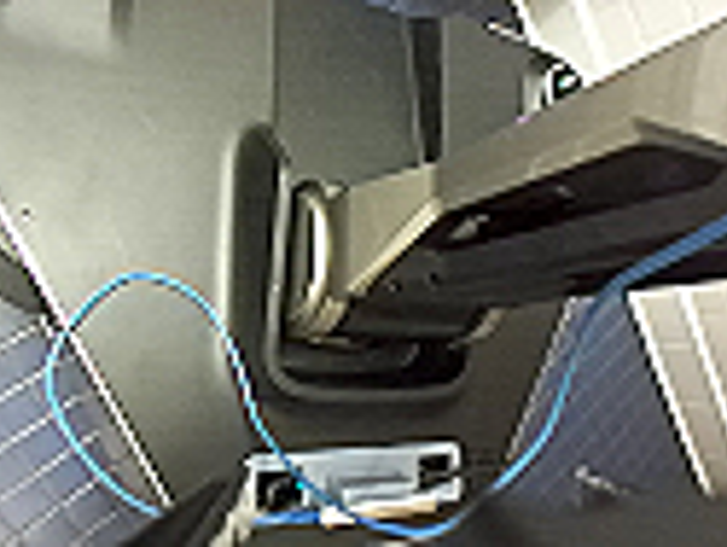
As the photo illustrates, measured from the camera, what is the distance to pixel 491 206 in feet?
0.927

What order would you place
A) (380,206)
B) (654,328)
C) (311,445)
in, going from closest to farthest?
(380,206)
(311,445)
(654,328)

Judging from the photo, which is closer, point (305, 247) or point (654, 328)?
point (305, 247)

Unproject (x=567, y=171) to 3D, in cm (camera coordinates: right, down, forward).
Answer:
(8.9, -4.5, 24.0)

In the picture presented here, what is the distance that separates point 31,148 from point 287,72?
249 mm

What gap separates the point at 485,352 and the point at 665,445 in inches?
38.40

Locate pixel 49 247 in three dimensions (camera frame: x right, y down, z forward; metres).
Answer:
(-0.217, -0.018, 0.342)

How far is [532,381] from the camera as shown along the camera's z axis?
0.560 meters

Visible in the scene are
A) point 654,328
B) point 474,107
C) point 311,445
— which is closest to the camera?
point 311,445

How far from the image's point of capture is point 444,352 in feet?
1.675

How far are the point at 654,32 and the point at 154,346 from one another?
983 millimetres

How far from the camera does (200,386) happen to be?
0.383 metres

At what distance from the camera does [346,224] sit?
35.4 cm

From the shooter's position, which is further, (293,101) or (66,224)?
(293,101)

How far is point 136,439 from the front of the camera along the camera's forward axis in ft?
1.160

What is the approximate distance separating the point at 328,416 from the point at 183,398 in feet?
0.403

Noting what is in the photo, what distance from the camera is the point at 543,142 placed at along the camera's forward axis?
0.806 feet

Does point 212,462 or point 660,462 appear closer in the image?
point 212,462

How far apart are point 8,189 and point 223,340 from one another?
0.183 meters

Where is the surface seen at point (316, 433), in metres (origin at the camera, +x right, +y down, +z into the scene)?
(-0.039, 0.133, 0.428)

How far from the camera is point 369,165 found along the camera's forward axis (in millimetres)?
535

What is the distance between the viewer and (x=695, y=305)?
1140 mm

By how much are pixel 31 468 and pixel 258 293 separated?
1.513 ft
